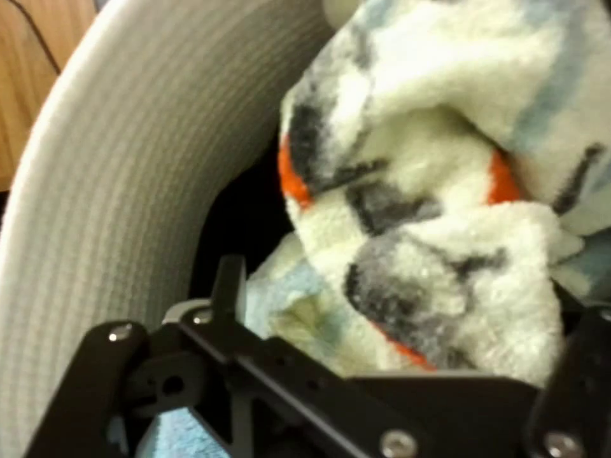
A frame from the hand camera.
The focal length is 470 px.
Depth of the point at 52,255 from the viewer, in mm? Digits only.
182
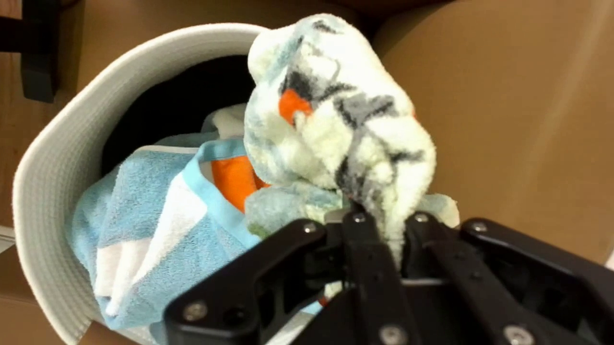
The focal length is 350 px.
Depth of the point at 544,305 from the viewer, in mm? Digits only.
103
